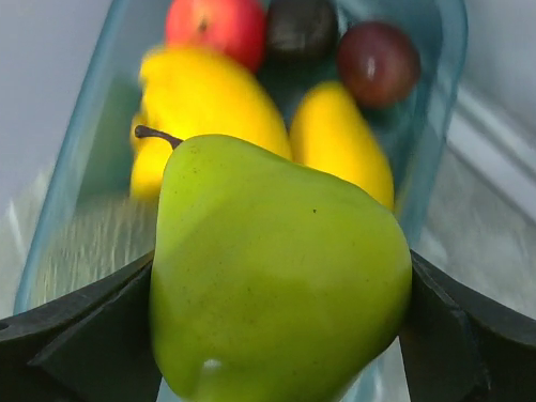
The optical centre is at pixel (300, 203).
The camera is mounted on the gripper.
Tell me the coordinates of the dark red plum in the camera's frame of reference, where the axes are x right, y down, z forward, in mm.
(51, -94, 278)

Relative to the camera, where is the red apple? Axes are x right, y down, z forward; units are mm.
(-58, -130, 287)

where is the green pear relative to the camera? answer as x, y, z in mm, using x right, y down, z forward.
(-7, 15, 95)

